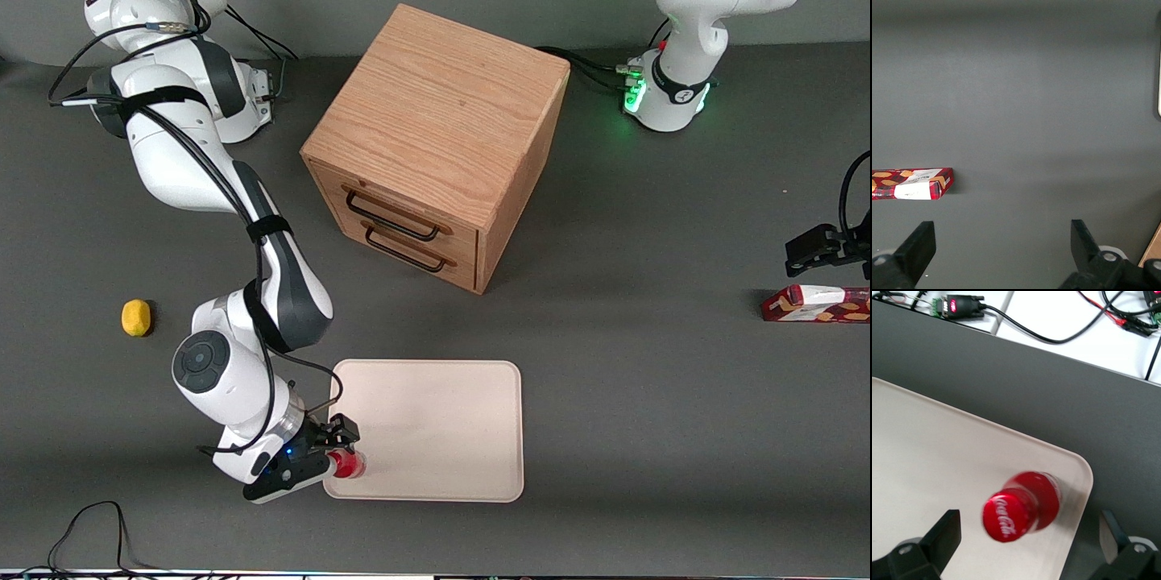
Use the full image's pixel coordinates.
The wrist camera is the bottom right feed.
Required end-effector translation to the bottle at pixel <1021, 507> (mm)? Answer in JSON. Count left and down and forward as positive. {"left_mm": 2, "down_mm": -15, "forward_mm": -23}
